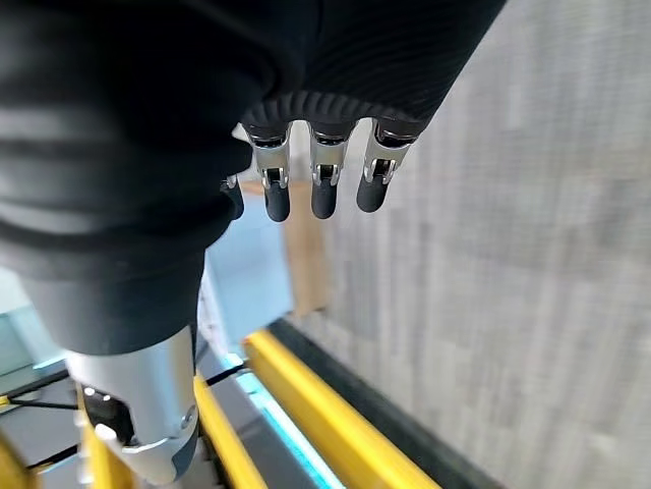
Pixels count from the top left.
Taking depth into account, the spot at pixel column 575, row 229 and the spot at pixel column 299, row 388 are 0.910 meters apart.
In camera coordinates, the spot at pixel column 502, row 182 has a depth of 0.497 meters.
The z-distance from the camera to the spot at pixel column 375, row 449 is 0.847 meters.
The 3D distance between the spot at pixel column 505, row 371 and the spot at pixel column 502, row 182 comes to 0.366 meters.
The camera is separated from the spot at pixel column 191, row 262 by 0.064 meters.
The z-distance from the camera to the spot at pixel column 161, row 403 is 0.078 meters.
